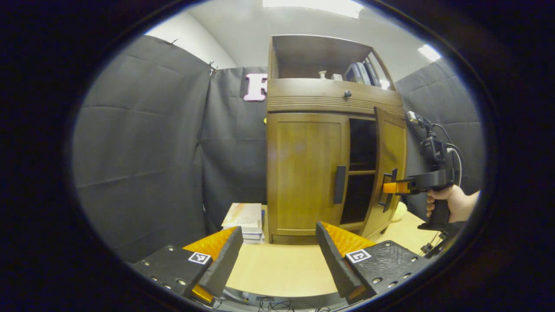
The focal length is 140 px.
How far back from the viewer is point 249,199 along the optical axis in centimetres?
104.6

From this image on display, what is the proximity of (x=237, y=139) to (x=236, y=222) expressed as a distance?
0.70 m

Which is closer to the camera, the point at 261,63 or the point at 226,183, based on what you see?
the point at 226,183

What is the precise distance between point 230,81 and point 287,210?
124.6 centimetres

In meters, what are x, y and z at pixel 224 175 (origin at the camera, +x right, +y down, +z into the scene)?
(-0.410, 0.158, 1.014)

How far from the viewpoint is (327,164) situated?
463 millimetres

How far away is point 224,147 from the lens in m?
1.01

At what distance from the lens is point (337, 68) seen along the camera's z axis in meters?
0.74

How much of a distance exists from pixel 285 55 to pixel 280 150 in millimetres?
786

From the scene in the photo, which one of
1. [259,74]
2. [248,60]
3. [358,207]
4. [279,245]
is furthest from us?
[248,60]

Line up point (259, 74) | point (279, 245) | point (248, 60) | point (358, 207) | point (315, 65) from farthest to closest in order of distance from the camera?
point (248, 60) → point (259, 74) → point (315, 65) → point (358, 207) → point (279, 245)

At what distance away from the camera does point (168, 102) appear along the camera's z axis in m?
0.62

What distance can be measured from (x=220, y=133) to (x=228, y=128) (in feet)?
0.25

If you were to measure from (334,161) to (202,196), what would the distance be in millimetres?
948

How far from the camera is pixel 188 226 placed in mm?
696

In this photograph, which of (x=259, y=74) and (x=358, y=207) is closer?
(x=358, y=207)

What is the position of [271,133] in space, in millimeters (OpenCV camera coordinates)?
(-21, -94, 475)

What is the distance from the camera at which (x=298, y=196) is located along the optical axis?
486mm

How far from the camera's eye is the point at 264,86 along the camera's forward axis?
103.7 cm

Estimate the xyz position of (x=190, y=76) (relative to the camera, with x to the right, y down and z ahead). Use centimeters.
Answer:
(-70.3, -75.3, 76.6)

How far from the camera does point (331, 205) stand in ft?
1.55

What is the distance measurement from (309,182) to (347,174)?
0.14m

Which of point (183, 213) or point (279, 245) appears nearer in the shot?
point (279, 245)
